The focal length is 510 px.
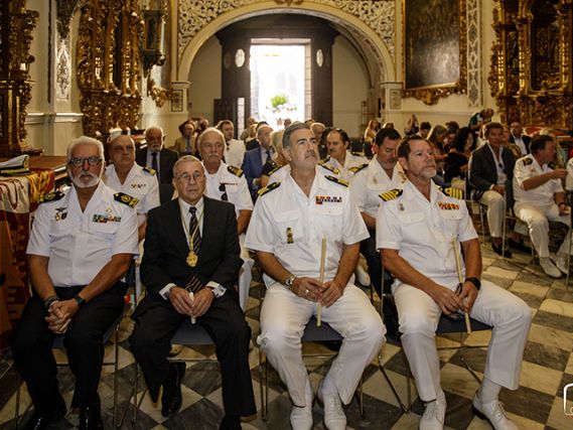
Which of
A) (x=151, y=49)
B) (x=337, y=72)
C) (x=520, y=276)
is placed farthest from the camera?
(x=337, y=72)

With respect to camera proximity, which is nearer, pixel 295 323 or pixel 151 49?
pixel 295 323

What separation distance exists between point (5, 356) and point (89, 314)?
4.12 ft

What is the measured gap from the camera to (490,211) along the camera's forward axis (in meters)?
5.55

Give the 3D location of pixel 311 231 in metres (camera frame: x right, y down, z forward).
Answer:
(0.14, 0.09, 2.80)

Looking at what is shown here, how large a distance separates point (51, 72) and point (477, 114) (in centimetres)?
792

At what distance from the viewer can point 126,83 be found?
7.64 m

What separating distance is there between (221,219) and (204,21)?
11906 mm

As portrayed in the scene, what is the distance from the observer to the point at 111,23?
21.6 feet

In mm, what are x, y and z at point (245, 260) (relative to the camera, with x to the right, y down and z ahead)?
(-291, 320, 3590)

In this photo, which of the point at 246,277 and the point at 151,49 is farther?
the point at 151,49

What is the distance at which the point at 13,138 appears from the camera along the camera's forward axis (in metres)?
4.28

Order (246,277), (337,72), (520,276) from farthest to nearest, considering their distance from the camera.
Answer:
(337,72)
(520,276)
(246,277)

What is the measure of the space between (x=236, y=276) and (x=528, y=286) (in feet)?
10.1

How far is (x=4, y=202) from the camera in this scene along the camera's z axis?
310cm

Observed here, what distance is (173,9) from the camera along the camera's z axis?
1316 cm

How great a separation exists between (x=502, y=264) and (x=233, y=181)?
3.04 meters

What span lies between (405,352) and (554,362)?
4.41ft

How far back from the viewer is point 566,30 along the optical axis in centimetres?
760

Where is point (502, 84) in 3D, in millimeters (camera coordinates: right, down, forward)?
(4119, -2502, 9603)

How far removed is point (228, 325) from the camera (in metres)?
2.45

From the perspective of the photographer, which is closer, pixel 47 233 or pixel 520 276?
pixel 47 233

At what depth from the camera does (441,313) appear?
2.58m
